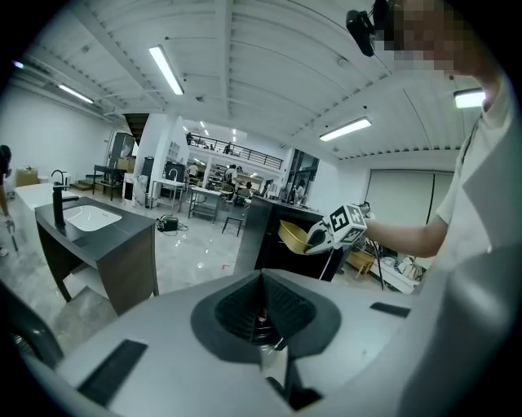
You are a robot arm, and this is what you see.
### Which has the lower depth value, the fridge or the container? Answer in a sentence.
The container sits closer.

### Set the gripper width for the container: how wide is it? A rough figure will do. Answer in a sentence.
It's about 5 inches across.

